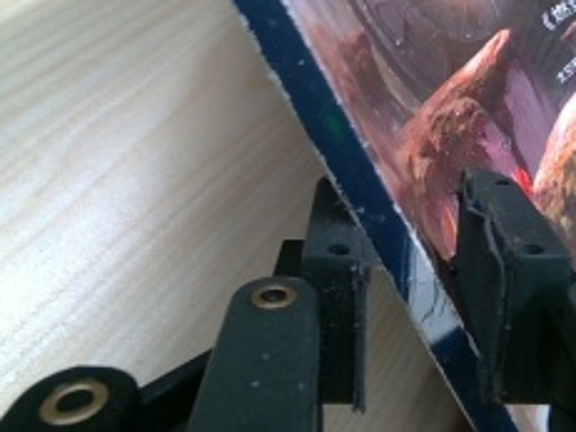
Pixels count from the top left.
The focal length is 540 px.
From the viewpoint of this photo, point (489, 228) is 82 mm away.
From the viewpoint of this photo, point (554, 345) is 71 mm away.
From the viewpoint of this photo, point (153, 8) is 237 mm away.
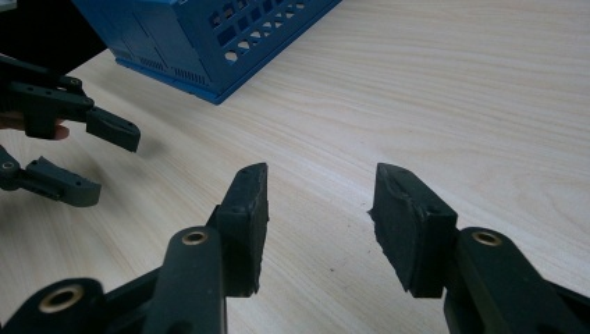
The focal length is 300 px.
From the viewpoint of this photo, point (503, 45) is 241 mm away.
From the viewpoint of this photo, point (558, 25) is 239 mm away.
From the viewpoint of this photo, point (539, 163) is 169 mm away.
